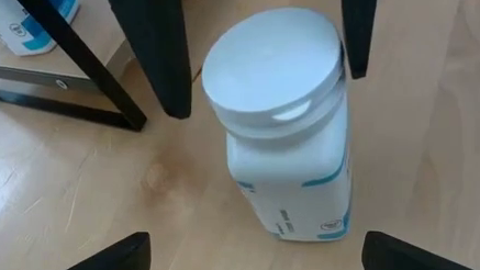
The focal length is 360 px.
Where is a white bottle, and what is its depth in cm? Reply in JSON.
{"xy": [274, 74], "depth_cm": 9.4}
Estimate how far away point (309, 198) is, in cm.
11.3
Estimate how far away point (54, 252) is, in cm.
20.3
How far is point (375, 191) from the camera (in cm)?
15.6
